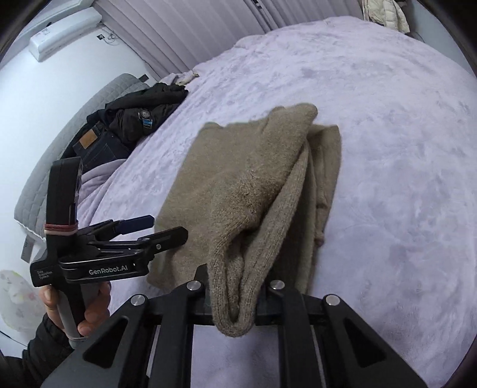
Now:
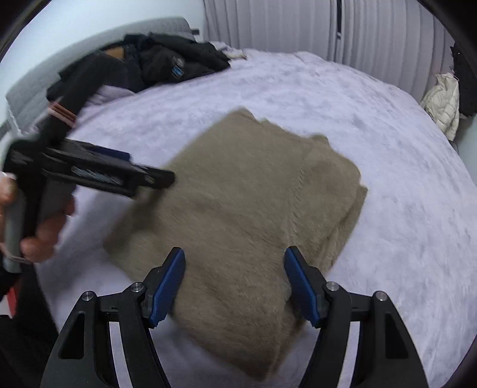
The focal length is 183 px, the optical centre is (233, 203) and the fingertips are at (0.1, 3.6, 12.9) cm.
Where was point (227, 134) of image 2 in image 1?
[200, 149]
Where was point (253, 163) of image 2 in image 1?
[226, 160]
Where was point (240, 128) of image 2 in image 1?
[208, 139]
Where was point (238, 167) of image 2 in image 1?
[215, 169]
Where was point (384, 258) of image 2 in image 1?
[382, 177]
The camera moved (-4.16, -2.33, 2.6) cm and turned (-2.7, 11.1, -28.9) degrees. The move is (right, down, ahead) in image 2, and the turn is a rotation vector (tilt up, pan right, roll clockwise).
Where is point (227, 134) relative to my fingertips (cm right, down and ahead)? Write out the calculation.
Match in image 1: (200, 149)
Lens distortion: small
Without the rotation = (200, 149) rotated by (2.7, -11.1, 28.9) degrees = (197, 119)
Disparity in x = 197 − 227 = -30 px
Pixels from centre = 197 − 233 = -36 px
Depth = (focal length × move right − pixels from centre × move ahead) / disparity = (183 × (-4.16) − (-36) × 2.6) / (-30) = (-761.28 − (-93.6)) / (-30) = -667.68 / (-30) = 22.3 cm
Right of the camera ≈ -0.8 cm
Down from the camera ≈ -8.8 cm
Offset = (right, down, depth) − fingertips = (-0.8, -8.8, 22.3) − (0.1, 3.6, 12.9) = (-0.9, -12.4, 9.4) cm
If I closed now, would that point be between the fingertips? no
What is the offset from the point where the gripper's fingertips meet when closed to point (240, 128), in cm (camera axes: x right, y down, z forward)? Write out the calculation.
Match in image 1: (208, 139)
Lens distortion: small
Without the rotation = (208, 139) rotated by (2.7, -11.1, 28.9) degrees = (210, 114)
Disparity in x = 210 − 240 = -30 px
Pixels from centre = 210 − 233 = -23 px
Depth = (focal length × move right − pixels from centre × move ahead) / disparity = (183 × (-4.16) − (-23) × 2.6) / (-30) = (-761.28 − (-59.8)) / (-30) = -701.48 / (-30) = 23.4 cm
Right of the camera ≈ 0.9 cm
Down from the camera ≈ -10.2 cm
Offset = (right, down, depth) − fingertips = (0.9, -10.2, 23.4) − (0.1, 3.6, 12.9) = (0.8, -13.8, 10.5) cm
If I closed now, would that point be between the fingertips? no
